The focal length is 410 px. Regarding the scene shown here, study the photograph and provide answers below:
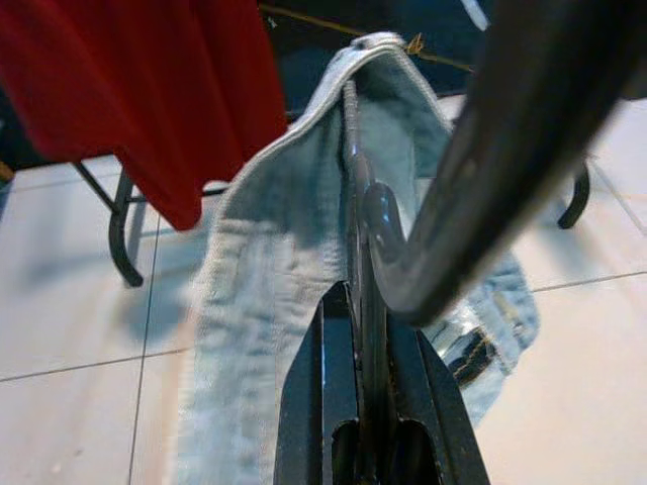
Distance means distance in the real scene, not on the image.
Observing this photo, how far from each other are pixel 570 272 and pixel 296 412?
0.932m

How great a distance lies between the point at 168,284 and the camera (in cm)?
89.2

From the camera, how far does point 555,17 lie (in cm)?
5.2

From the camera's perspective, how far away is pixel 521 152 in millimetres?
56

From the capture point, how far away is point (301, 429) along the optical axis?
0.064 meters

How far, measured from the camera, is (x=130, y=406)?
29.80 inches

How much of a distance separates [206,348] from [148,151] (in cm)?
50.9

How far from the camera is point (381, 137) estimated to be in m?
0.139

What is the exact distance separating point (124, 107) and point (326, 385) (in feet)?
1.734

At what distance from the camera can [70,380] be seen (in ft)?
2.600

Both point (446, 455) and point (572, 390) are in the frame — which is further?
point (572, 390)

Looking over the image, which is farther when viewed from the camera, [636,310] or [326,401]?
[636,310]

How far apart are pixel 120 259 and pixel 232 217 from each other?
85.1 centimetres

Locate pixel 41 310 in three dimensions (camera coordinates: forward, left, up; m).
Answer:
(0.875, 0.602, -0.157)

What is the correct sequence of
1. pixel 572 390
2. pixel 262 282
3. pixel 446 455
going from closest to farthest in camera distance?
pixel 446 455 < pixel 262 282 < pixel 572 390

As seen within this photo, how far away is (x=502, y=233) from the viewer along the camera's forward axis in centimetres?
6.0

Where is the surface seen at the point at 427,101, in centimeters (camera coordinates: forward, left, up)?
(13.7, -3.5, 4.6)
